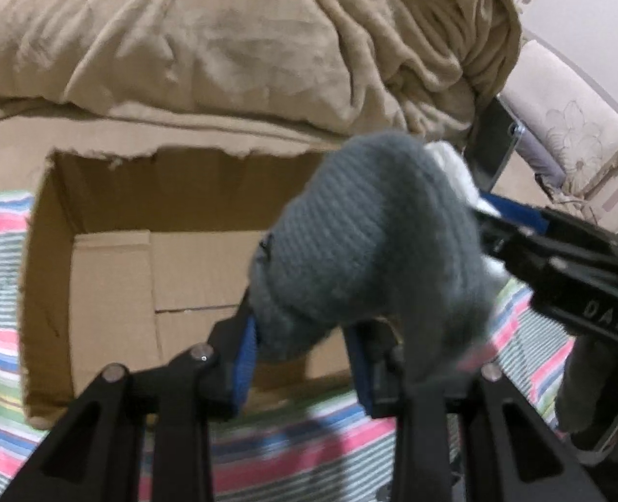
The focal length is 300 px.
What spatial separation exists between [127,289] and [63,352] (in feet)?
0.182

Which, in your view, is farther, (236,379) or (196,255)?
(196,255)

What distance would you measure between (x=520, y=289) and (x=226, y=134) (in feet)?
1.341

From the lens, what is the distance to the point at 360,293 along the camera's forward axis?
0.247 feet

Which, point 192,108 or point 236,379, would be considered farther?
point 192,108

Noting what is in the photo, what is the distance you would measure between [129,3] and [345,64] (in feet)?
0.858

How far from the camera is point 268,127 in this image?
13.20 inches

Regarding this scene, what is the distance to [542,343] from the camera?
0.245 metres

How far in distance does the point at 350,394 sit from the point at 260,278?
12.1 cm

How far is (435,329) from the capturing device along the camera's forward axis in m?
0.059

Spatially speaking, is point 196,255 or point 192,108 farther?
point 192,108

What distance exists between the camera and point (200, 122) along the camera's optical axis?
0.978 ft

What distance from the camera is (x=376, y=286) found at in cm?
7.3

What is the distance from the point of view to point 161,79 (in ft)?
0.807

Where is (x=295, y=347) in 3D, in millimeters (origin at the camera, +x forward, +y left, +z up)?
(104, 5, -35)

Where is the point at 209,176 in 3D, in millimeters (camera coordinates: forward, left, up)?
(158, 56, 41)

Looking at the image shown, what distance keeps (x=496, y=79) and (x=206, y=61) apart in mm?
511

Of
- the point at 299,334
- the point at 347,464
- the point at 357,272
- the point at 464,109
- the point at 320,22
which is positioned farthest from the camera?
the point at 464,109

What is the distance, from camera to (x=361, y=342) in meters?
0.085

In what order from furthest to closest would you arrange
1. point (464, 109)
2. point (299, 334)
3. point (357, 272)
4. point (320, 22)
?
point (464, 109)
point (320, 22)
point (299, 334)
point (357, 272)

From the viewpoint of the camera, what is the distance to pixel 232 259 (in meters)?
0.184

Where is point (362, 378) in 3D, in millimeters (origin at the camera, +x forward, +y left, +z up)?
(77, -15, -35)
